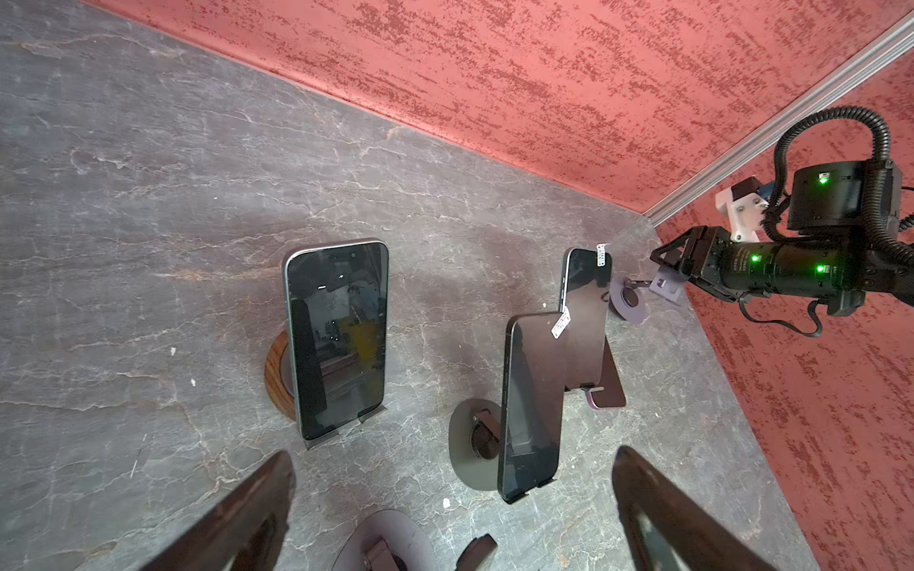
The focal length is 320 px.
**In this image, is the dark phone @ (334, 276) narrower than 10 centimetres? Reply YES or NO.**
YES

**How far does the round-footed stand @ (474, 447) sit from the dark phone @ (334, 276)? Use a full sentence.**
Measured point to point, the dark phone @ (334, 276) and the round-footed stand @ (474, 447) are 224 millimetres apart.

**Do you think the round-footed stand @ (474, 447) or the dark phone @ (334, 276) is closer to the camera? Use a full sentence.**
Between the round-footed stand @ (474, 447) and the dark phone @ (334, 276), the lens is nearest to the dark phone.

